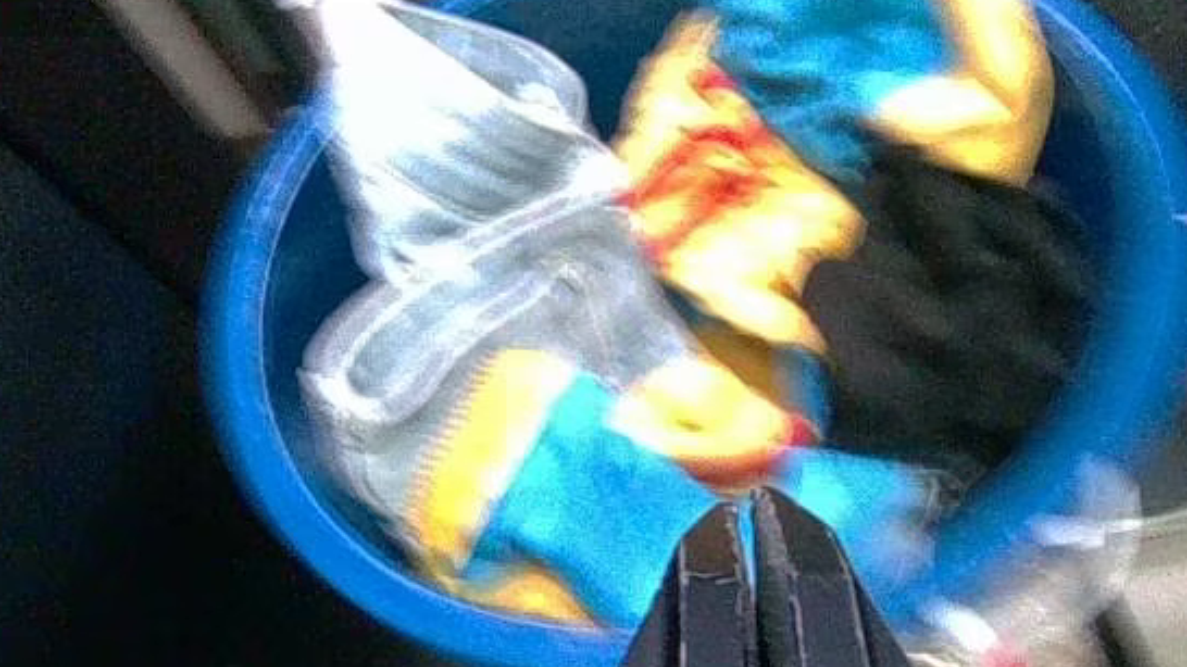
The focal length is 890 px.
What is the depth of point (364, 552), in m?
0.266
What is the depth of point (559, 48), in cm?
42.8
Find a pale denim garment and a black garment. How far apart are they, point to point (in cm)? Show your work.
Pale denim garment: at (490, 229), depth ≈ 33.8 cm
Black garment: at (955, 316), depth ≈ 29.0 cm
Difference in the image plane ≈ 16.4 cm
Depth difference = 33.8 − 29.0 = 4.8 cm
Distance = √(difference in the image plane² + depth difference²) = √(16.4² + 4.8²) = 17.1 cm
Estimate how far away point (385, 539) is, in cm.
29.3
